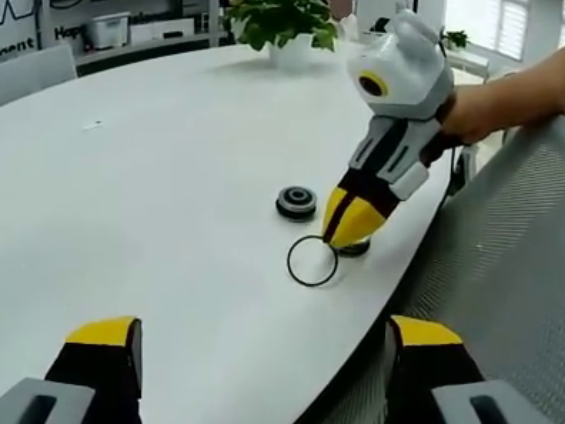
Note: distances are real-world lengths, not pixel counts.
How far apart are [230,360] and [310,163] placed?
0.955 ft

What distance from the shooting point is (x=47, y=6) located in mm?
1199

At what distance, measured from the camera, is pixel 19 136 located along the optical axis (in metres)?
0.468

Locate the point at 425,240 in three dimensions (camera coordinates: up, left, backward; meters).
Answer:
(-0.037, -0.173, -0.335)

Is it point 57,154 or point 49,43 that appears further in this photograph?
point 49,43

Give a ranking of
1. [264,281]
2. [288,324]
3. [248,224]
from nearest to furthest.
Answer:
1. [288,324]
2. [264,281]
3. [248,224]

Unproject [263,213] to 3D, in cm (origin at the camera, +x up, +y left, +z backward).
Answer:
(-0.2, 2.1, -32.5)

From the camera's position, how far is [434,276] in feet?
0.881

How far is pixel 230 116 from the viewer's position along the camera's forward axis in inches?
21.44

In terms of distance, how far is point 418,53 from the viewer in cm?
18.7

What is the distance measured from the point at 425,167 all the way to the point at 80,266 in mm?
327

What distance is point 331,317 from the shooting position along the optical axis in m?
0.229

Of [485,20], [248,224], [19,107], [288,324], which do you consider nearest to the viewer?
[288,324]

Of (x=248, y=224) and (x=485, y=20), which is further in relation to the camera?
(x=485, y=20)

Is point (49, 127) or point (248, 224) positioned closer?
point (248, 224)

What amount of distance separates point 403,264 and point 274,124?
0.347 m

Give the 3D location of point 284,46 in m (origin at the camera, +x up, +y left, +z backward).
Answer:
(0.518, -0.009, -0.848)

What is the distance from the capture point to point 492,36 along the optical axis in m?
3.738

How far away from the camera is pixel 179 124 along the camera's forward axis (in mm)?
504

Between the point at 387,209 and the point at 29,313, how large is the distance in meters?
0.326

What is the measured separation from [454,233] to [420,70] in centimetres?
18.8

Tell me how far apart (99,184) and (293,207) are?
0.257 m

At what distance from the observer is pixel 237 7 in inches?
30.70
